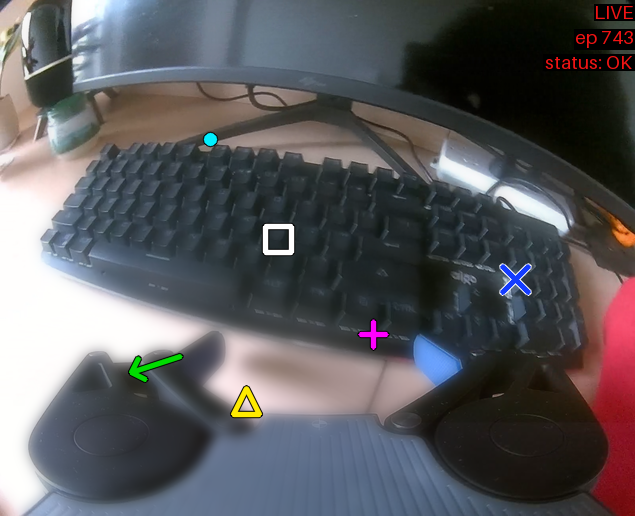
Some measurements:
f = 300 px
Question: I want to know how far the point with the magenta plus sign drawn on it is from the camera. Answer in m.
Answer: 0.144 metres

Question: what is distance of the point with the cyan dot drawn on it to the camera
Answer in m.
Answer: 0.278 metres

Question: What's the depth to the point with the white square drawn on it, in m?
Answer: 0.167 metres

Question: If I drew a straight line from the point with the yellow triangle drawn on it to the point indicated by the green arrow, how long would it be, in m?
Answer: 0.068 metres

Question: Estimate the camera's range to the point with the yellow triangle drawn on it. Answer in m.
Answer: 0.136 metres

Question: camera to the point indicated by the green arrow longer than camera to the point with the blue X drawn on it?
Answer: no

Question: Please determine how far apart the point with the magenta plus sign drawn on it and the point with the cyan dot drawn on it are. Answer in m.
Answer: 0.251 metres

